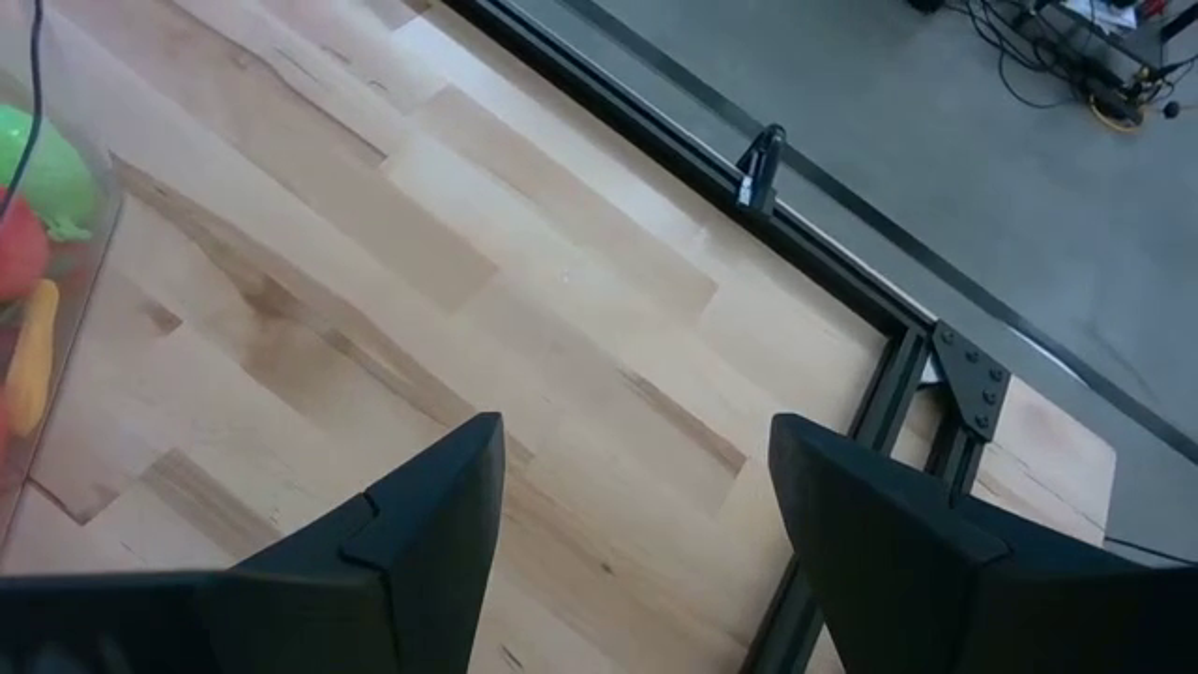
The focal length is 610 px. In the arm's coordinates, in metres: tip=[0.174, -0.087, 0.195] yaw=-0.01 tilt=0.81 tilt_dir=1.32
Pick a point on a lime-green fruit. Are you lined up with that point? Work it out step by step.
Lime-green fruit: pixel (57, 184)
Spot straight below the gripper: (515, 542)
Error right in the image ~ -0.240 m
Error up in the image ~ 0.163 m
Image right, in the arm's axes = (cos(yaw), sin(yaw)) = (cos(-0.01), sin(-0.01)) = (1.000, -0.010)
Image up, in the arm's axes = (-sin(yaw), cos(yaw)) = (0.010, 1.000)
Move = error right * image right + error up * image up = -0.240 * (1.000, -0.010) + 0.163 * (0.010, 1.000) = (-0.238, 0.165) m
Target = tip + move = (0.174, -0.087) + (-0.238, 0.165) = (-0.064, 0.078) m
Distance to move = sqrt((-0.238)**2 + 0.165**2) = 0.290 m
Lined up (within 0.02 m)? 0.290 >= 0.02, so no
